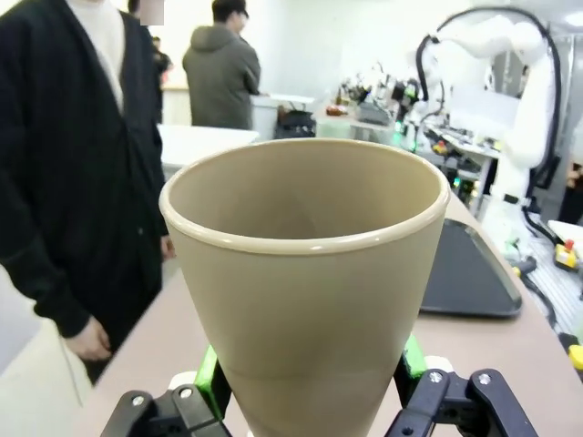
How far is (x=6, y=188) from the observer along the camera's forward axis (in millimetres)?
350

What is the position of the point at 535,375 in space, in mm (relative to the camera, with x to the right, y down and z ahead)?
(315, 197, 313)

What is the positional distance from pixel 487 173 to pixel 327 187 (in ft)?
8.680

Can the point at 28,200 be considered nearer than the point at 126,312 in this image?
Yes

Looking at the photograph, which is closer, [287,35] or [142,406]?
[142,406]

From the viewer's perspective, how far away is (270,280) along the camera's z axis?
0.061m

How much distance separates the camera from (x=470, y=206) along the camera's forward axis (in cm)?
268.6

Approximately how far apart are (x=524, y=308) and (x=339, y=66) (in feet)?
14.736

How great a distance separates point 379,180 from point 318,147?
0.082ft

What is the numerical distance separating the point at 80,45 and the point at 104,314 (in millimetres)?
487

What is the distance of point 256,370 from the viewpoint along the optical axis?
81mm

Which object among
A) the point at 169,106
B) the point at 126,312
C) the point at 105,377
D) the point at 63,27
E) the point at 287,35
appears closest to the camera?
the point at 105,377

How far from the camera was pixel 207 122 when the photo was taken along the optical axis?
5.498 ft

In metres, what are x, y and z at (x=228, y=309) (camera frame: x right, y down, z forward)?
(-0.014, 0.019, 0.071)

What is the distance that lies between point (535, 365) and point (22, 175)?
0.783 meters

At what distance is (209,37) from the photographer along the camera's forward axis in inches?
57.71

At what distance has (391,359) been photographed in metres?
0.088

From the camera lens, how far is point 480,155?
6.898 ft

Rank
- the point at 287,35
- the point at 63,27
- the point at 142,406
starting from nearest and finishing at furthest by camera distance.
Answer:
the point at 142,406, the point at 63,27, the point at 287,35

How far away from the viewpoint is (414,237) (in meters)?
0.063

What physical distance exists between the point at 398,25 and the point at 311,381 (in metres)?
4.823

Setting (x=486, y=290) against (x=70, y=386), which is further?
(x=70, y=386)

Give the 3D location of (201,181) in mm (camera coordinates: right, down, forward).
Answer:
(-29, -13, 101)
